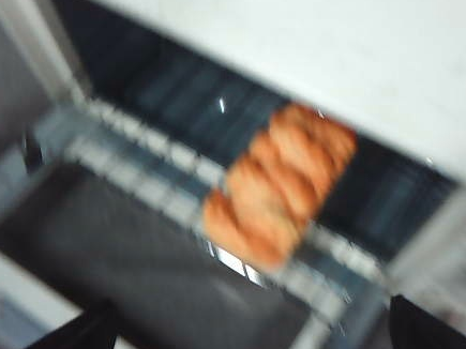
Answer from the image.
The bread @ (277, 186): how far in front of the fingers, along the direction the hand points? roughly 0.143 m
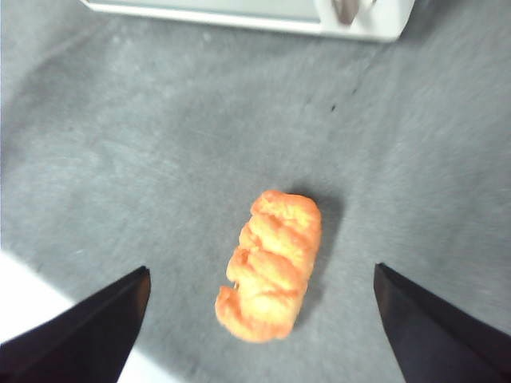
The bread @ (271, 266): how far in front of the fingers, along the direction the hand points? roughly 0.107 m
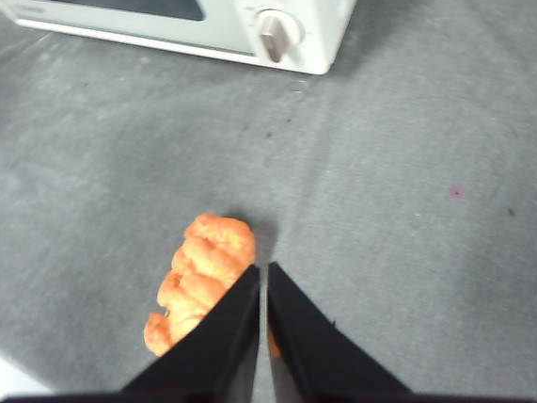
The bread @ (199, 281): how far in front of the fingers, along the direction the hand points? roughly 0.145 m
